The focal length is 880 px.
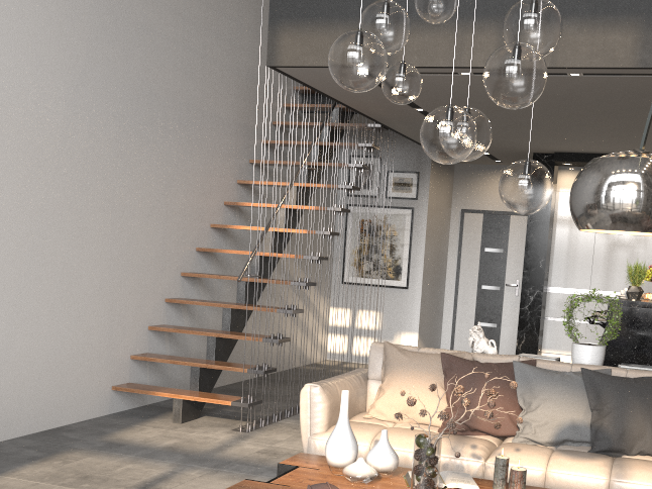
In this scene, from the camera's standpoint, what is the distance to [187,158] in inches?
309

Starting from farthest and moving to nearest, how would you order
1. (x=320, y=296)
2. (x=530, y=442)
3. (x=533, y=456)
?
(x=320, y=296), (x=530, y=442), (x=533, y=456)

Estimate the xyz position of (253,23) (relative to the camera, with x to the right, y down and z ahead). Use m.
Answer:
(-0.68, -2.09, 8.91)

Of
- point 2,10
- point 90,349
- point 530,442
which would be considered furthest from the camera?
point 90,349

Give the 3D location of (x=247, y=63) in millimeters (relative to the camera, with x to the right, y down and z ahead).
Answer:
(-736, -1708, 8829)

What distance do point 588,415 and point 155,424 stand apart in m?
3.30

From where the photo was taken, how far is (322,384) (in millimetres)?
5077

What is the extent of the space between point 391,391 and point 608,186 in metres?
3.17

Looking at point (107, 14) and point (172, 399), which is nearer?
point (107, 14)

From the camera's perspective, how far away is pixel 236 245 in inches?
345

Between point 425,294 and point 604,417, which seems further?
point 425,294

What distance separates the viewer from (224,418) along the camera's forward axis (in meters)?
6.99

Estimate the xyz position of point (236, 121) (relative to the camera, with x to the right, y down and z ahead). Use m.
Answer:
(-0.84, -1.14, 8.67)

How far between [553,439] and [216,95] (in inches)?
189

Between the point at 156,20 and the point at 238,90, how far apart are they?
4.76 feet

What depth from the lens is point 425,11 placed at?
3461mm

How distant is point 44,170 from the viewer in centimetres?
616

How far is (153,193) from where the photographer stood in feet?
24.2

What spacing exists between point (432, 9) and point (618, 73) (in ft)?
9.12

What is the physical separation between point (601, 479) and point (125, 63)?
4672mm

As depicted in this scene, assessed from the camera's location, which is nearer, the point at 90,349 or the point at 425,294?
the point at 90,349

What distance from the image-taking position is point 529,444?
4849 millimetres

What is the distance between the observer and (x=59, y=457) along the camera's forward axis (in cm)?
548
